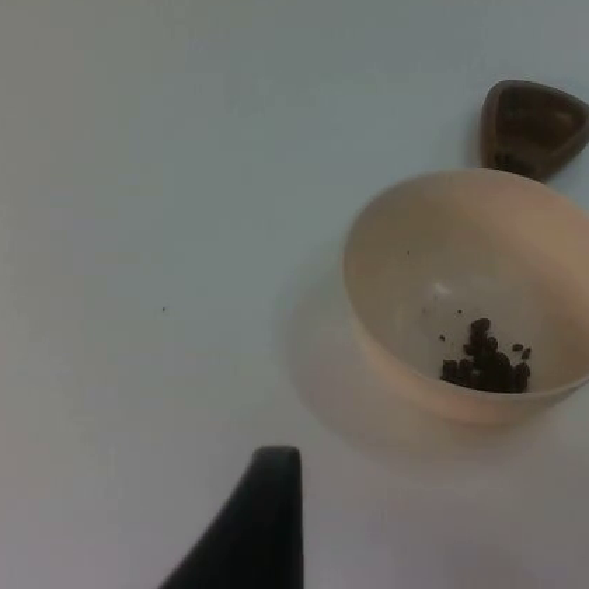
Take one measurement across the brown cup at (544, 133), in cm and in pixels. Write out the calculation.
Actual size ≈ 7.0 cm
Endpoints: (480, 117), (585, 144)
Size in pixels = sqrt((585 - 480)^2 + (144 - 117)^2) = 108 px
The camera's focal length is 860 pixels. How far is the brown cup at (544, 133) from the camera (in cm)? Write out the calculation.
Distance = focal length * actual size / size in pixels = 860 * 7.0 / 108 = 55.7 cm
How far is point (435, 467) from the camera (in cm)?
42.8
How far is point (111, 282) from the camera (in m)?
0.495
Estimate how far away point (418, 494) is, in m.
0.419
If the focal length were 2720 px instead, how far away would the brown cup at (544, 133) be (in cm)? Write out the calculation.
Distance = focal length * actual size / size in pixels = 2720 * 7.0 / 108 = 176.3 cm
